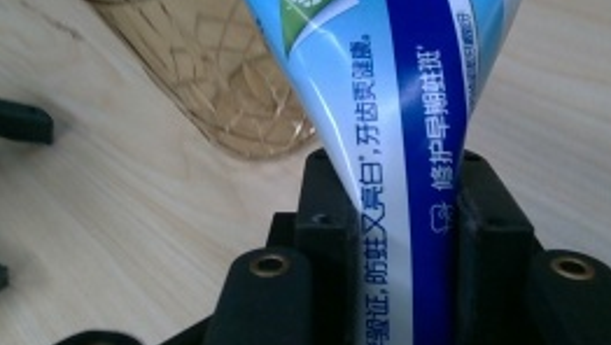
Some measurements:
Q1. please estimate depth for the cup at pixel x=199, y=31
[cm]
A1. It's 16.6 cm away.

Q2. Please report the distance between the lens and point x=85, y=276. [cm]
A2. It's about 23.5 cm away.

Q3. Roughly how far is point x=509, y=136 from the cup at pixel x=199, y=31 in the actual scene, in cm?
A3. I get 12.8 cm.

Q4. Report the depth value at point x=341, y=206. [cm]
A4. 8.1 cm from the camera.

